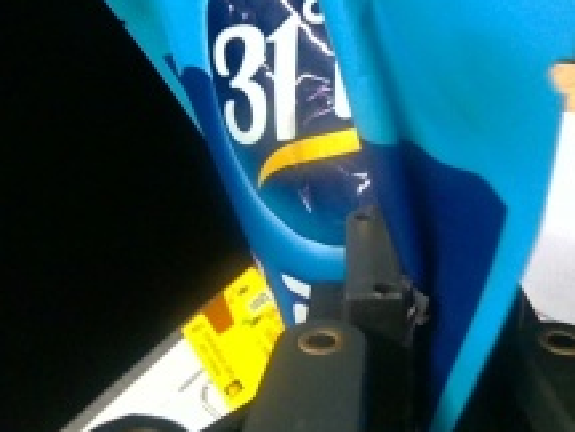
I need the actual distance from pixel column 153, row 142 to pixel column 179, row 318, not the on-screen one. No need to be exact. Use a full sentence.
The segment joining pixel column 153, row 142 and pixel column 179, row 318 has a length of 39 cm.
Tell me how far into the scene pixel column 560, row 286 sits, measured from the camera. No need to be exact. Use a full sentence.
In this image, the depth of pixel column 560, row 286 is roughly 29 cm.
Please give distance of pixel column 307, row 393 from pixel column 557, row 308. No need to be exact. Use a full sentence.
From pixel column 307, row 393 to pixel column 557, row 308 it is 26 cm.
ok so pixel column 557, row 308 and pixel column 153, row 142, which one is further away from the camera in this shot
Use a full sentence.
Depth comparison of pixel column 557, row 308 and pixel column 153, row 142: the farther is pixel column 153, row 142.
Can you estimate how far pixel column 137, row 145 is from pixel column 91, row 334? No need to be exact. Use a full sentence.
The segment joining pixel column 91, row 334 and pixel column 137, row 145 has a length of 39 cm.
How far from the camera would you say pixel column 137, row 145 is? No need to be exact. Use a full sentence.
From the lens, pixel column 137, row 145 is about 108 cm away.
Quick one: pixel column 91, row 334 nearer the lens than pixel column 307, row 393? Answer yes or no.
no
